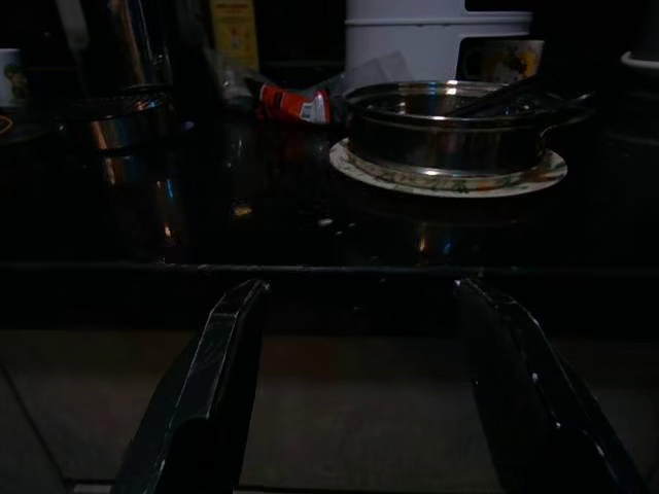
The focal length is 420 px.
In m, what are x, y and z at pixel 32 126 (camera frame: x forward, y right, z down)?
(0.462, -0.326, -0.125)

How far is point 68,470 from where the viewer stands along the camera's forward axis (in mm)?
371

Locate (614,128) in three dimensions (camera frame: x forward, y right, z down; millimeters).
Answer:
(471, 318, -125)

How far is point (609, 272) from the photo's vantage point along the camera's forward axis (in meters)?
0.22

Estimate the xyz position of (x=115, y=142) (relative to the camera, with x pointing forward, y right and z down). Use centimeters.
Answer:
(43.5, -22.2, -10.1)

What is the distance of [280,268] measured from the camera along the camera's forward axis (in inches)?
9.08

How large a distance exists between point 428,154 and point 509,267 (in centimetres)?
11.1

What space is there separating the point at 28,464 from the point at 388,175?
1.309ft

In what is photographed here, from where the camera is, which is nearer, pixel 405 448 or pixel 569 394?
pixel 569 394

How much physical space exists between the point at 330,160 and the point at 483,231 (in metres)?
0.15

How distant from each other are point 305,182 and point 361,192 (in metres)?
0.05

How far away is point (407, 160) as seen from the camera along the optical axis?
0.31m

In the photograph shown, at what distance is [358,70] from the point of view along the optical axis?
0.46 meters

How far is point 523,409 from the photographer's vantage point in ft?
0.24

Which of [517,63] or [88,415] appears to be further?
[517,63]

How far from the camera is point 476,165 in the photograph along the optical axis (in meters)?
0.30

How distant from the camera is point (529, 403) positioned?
0.07 metres

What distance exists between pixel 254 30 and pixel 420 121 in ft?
1.43

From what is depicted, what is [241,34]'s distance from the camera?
2.021ft

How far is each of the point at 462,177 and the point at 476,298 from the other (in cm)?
22.3

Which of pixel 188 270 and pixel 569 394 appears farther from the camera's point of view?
pixel 188 270

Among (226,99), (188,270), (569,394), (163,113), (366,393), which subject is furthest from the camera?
(226,99)

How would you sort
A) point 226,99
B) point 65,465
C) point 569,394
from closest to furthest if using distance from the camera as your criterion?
point 569,394
point 65,465
point 226,99
